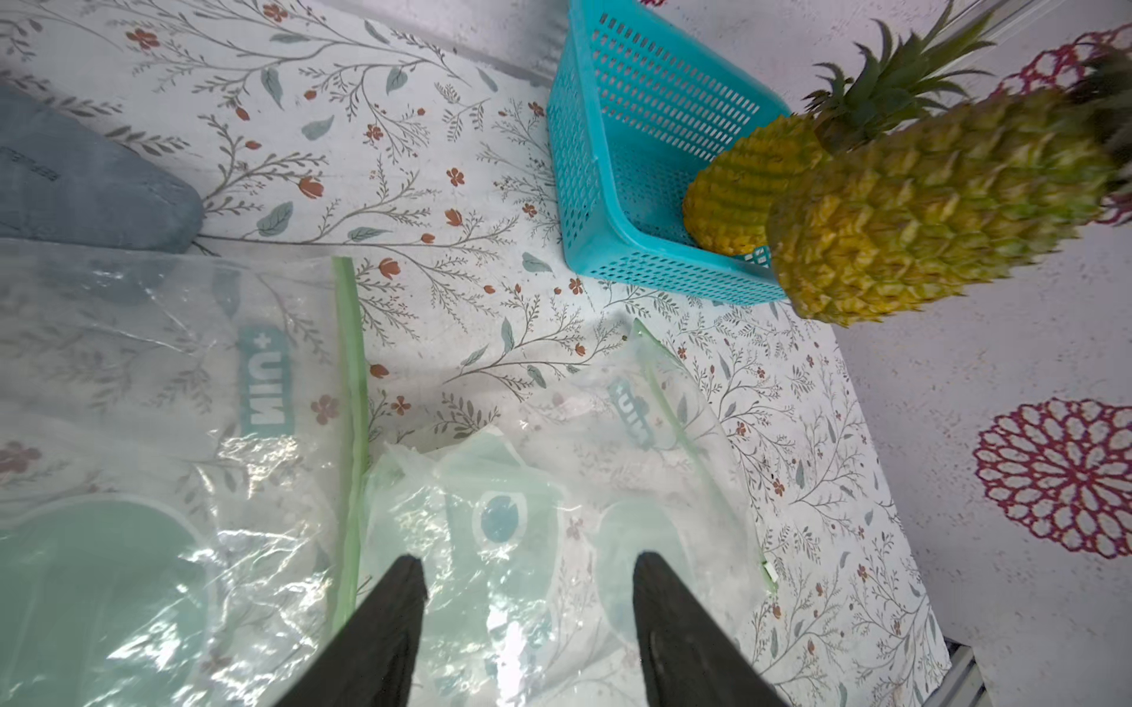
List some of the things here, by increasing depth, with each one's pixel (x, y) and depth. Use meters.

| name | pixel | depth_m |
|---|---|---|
| clear plastic zip bag | [183, 440] | 0.208 |
| turquoise plastic basket | [638, 107] | 0.456 |

